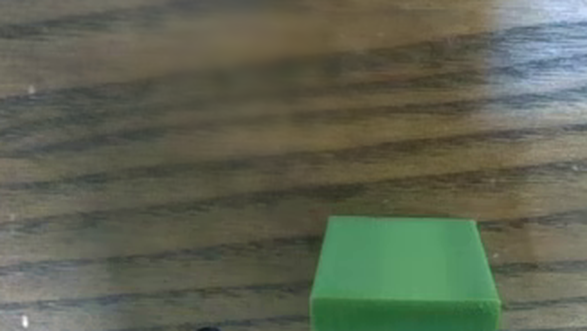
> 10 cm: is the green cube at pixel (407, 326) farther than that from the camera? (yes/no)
no
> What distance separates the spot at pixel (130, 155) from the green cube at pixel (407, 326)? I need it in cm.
5.6 cm
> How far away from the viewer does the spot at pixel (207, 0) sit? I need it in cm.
9.5 cm
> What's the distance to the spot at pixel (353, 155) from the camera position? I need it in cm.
9.9 cm
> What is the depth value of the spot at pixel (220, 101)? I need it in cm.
10.0 cm
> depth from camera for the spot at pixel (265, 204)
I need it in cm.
10.5 cm
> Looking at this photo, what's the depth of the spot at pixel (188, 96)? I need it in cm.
10.1 cm
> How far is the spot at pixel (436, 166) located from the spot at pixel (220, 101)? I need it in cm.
3.7 cm
